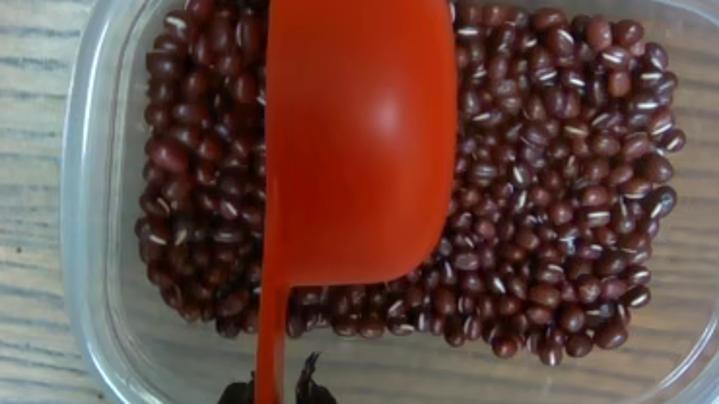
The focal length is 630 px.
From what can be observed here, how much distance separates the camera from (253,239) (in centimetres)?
15.4

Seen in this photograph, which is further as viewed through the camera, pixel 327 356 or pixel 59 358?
pixel 327 356

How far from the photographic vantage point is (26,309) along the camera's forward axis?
18.4 centimetres

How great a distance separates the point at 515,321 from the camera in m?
0.178

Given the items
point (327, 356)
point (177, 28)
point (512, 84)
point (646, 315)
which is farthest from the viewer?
point (646, 315)

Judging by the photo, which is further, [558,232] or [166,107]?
[558,232]

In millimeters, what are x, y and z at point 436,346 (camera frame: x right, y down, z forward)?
(26, 50, 221)

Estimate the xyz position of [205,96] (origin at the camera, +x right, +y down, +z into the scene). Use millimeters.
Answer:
(-35, -24, 140)

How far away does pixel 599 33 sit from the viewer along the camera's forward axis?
0.517ft

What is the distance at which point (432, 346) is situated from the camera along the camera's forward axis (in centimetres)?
22.1

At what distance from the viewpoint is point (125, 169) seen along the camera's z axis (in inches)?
7.03

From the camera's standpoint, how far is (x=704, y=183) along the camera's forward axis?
9.11 inches

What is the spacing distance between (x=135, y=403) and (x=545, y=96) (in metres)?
0.154

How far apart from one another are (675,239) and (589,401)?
0.216 feet

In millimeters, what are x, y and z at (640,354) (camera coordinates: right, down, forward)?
(101, 56, 243)

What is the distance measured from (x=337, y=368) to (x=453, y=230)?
73 mm

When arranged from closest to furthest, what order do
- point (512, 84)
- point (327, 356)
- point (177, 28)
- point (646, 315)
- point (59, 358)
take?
point (177, 28), point (512, 84), point (59, 358), point (327, 356), point (646, 315)

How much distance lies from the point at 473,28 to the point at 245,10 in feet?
0.186

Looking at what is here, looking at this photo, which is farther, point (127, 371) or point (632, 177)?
point (127, 371)

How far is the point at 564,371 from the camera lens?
0.776 ft

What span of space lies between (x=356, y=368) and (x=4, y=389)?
11.3 centimetres

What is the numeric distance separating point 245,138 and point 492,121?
2.48 inches

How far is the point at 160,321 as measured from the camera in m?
0.195
